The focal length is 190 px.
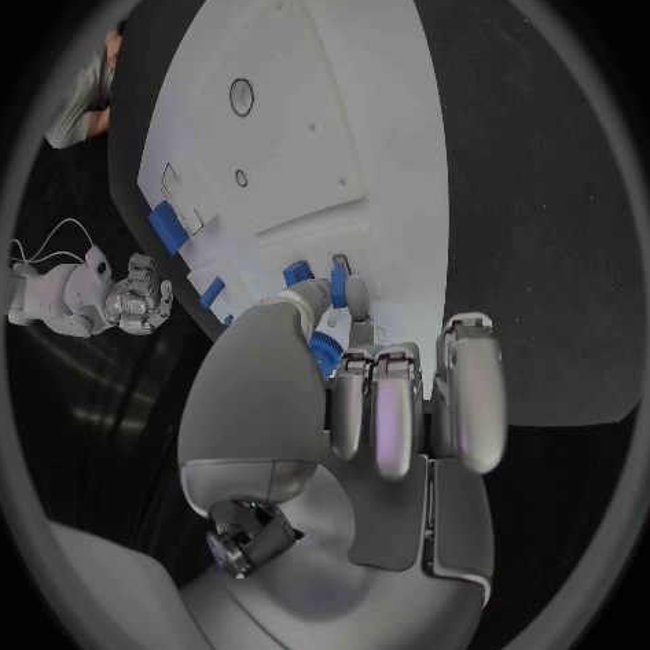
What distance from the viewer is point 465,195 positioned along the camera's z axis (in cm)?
8.0

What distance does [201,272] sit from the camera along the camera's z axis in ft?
0.811

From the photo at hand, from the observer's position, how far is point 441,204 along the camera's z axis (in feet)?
0.288

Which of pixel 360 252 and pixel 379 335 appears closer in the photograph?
pixel 360 252

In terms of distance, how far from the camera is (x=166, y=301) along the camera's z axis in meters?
0.248

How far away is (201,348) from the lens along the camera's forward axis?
1102mm

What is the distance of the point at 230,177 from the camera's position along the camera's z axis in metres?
0.123

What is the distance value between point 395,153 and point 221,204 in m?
0.161

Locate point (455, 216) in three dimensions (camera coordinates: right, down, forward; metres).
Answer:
(0.081, -0.055, 0.091)

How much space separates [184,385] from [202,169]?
129.0cm

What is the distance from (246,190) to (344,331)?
15.0cm

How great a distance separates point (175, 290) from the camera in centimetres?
43.4

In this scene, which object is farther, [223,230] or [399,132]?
[223,230]

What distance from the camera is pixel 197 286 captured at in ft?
0.927

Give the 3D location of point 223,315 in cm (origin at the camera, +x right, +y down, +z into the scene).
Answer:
(-18.4, -1.4, 30.7)

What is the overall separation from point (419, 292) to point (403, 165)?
78 mm

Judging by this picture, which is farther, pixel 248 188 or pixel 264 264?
pixel 264 264

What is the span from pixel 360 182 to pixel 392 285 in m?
0.070

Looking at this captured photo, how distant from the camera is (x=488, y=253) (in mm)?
92

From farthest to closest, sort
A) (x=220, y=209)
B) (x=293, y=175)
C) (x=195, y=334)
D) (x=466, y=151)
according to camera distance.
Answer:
(x=195, y=334) → (x=220, y=209) → (x=293, y=175) → (x=466, y=151)

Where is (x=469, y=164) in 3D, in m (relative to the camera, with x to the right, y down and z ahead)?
(0.079, -0.072, 0.068)

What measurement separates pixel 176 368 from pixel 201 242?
3.726 ft

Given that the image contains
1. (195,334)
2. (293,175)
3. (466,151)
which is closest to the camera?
(466,151)
